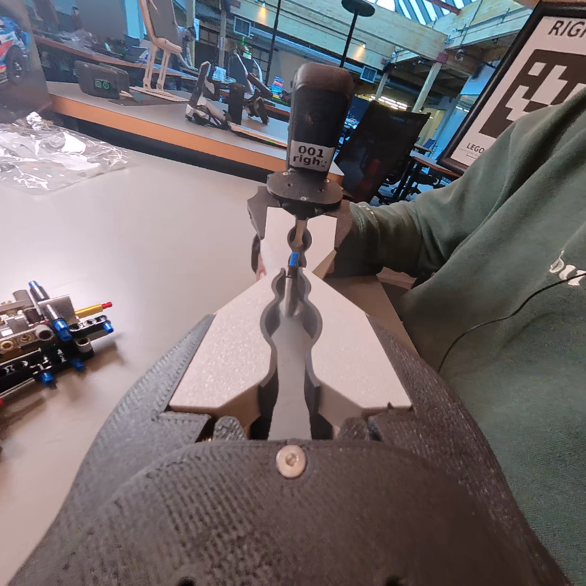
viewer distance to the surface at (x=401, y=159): 931 millimetres.
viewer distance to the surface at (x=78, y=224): 304 millimetres.
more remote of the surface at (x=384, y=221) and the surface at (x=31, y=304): The surface at (x=384, y=221).
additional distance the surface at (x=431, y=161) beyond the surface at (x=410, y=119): 2231 millimetres.
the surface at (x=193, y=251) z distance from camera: 322 millimetres.
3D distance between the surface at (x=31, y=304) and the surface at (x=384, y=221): 392 millimetres.
